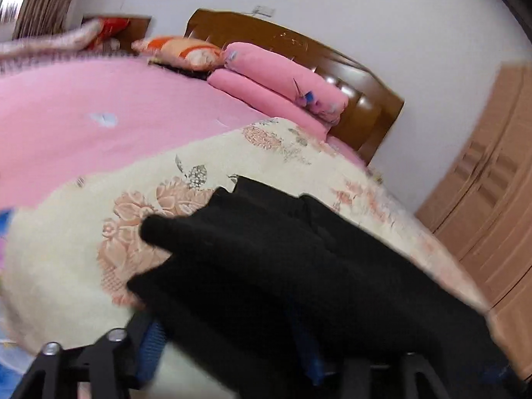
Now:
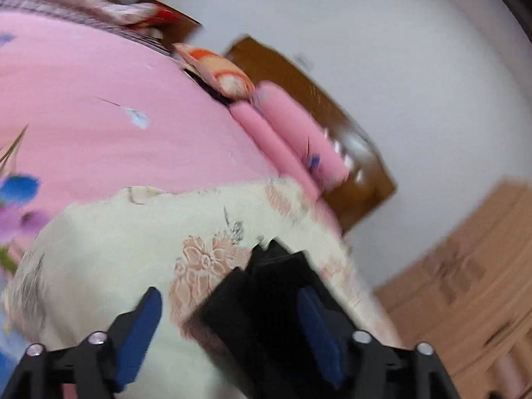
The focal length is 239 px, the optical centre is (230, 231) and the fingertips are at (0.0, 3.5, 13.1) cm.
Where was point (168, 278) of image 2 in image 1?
[95, 242]
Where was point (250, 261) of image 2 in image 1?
[209, 201]
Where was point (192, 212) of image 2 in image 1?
[132, 171]
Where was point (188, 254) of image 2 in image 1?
[119, 211]
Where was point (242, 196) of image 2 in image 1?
[208, 141]
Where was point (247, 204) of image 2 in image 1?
[213, 148]
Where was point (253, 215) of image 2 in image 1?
[222, 156]
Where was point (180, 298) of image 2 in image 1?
[112, 260]
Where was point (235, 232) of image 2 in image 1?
[194, 176]
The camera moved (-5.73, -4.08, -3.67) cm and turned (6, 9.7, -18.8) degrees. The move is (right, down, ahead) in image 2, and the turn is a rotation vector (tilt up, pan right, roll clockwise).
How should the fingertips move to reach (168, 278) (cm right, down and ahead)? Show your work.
In image 1: (95, 242)
Lens distortion: too large to triangulate
Depth by eye ≈ 14.3 cm
Right of the camera = (x − centre x) × depth / focal length = (168 − 230) × 14.3 / 239 = -3.7 cm
Down from the camera = (y − centre y) × depth / focal length = (278 − 231) × 14.3 / 239 = 2.8 cm
From the fingertips = (right, down, depth) − fingertips = (-3.7, 2.8, 14.3) − (0.0, 3.5, 13.1) = (-3.7, -0.7, 1.2) cm
Between the fingers? maybe
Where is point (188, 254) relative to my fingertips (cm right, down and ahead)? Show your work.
In image 1: (119, 211)
Lens distortion: small
Without the rotation = (119, 211) rotated by (-6, -9.7, 18.8) degrees = (77, 190)
Shift in x = 77 − 188 = -111 px
Pixels from centre = 77 − 230 = -153 px
Depth = (focal length × move right − pixels from centre × move ahead) / shift = (239 × (-5.73) − (-153) × (-3.67)) / (-111) = (-1369.47 − 561.51) / (-111) = -1930.98 / (-111) = 17.4 cm
Right of the camera = (x − centre x) × depth / focal length = (188 − 230) × 17.4 / 239 = -3.1 cm
Down from the camera = (y − centre y) × depth / focal length = (254 − 231) × 17.4 / 239 = 1.7 cm
From the fingertips = (right, down, depth) − fingertips = (-3.1, 1.7, 17.4) − (0.0, 3.5, 13.1) = (-3.1, -1.8, 4.3) cm
Between the fingers? no
